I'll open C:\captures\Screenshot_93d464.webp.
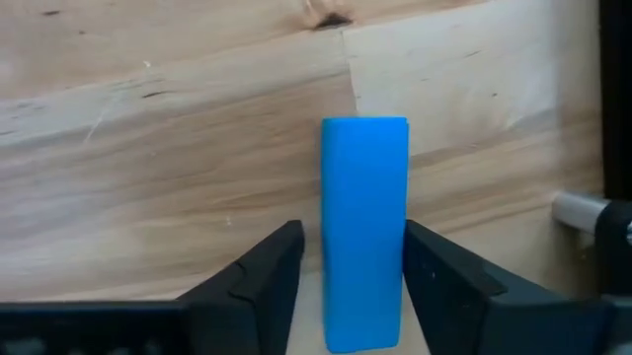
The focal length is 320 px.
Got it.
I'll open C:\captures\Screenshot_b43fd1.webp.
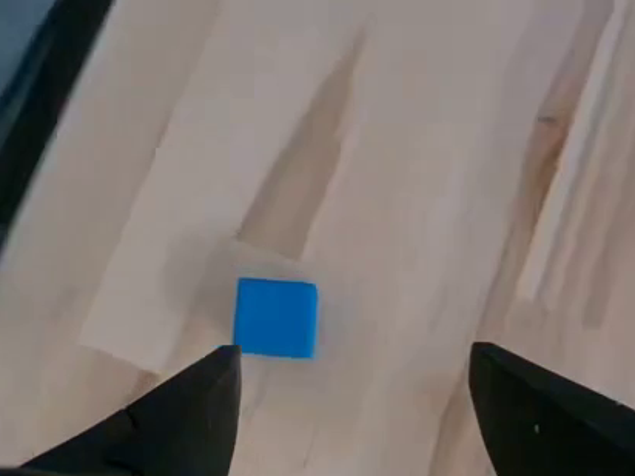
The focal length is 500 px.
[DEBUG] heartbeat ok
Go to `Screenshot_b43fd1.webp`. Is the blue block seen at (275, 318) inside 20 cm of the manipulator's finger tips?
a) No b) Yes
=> b
